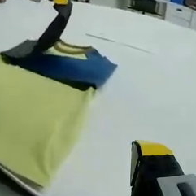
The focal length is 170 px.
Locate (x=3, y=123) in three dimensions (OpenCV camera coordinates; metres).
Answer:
(-0.174, 0.053, 0.287)

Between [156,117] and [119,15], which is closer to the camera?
[156,117]

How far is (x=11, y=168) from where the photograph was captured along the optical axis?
227mm

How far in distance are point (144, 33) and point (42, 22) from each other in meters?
0.50

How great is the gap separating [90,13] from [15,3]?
26.34 inches

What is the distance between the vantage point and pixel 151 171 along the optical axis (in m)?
0.09

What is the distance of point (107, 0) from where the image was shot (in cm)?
226.7

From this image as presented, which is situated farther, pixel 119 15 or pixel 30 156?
pixel 119 15

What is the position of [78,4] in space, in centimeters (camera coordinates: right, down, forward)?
(-10.3, -66.3, 110.7)

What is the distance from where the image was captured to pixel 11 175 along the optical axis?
224 mm

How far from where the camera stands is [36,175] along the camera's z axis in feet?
0.76

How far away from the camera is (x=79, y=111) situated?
34.4cm

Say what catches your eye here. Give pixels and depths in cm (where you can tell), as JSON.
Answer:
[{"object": "sleeve", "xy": [47, 34]}, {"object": "white table", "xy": [165, 93], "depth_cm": 44.1}, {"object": "garment", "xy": [27, 105], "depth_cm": 33.5}]

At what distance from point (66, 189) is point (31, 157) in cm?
7.9

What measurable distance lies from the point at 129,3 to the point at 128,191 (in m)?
3.43

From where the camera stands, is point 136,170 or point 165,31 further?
point 165,31

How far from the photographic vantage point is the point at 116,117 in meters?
0.36

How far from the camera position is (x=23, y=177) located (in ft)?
0.73
